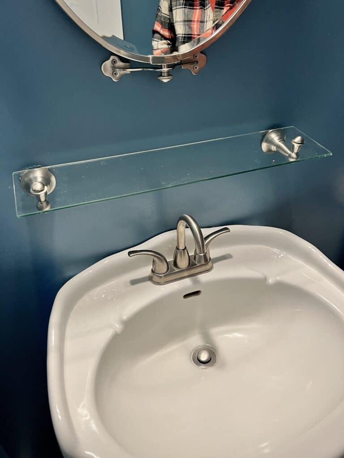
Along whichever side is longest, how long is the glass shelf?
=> 57.3 centimeters
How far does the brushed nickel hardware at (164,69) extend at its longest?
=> 17.7 centimeters
